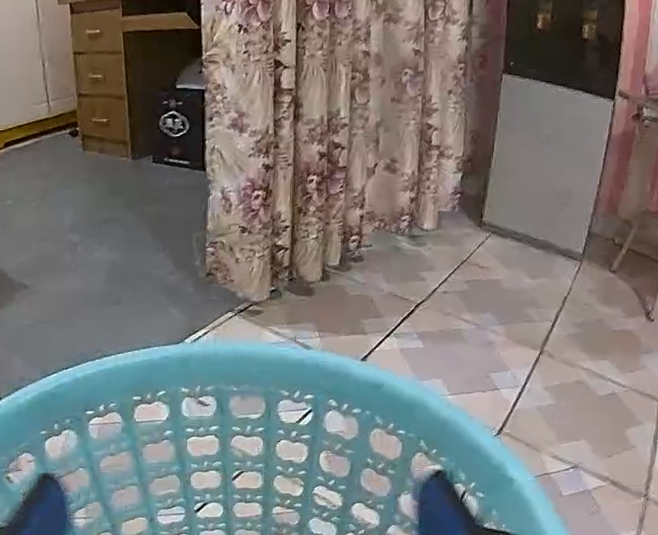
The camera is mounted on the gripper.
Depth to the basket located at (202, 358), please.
25.2 cm.
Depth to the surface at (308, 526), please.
28.2 cm.
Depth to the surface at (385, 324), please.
121.4 cm.
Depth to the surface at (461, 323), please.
123.9 cm.
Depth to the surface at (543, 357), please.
114.2 cm.
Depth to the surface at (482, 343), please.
117.4 cm.
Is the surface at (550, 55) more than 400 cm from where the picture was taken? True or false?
False.
